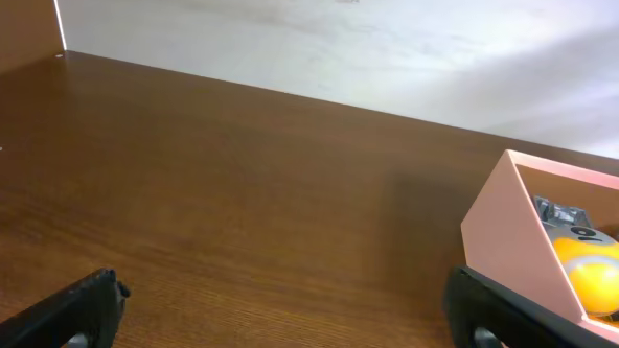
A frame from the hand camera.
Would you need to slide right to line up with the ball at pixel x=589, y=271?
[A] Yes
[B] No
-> [A]
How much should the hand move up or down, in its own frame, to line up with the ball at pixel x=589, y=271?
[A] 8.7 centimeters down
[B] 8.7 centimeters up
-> [A]
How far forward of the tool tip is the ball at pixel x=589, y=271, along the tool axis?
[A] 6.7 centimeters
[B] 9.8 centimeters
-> [B]
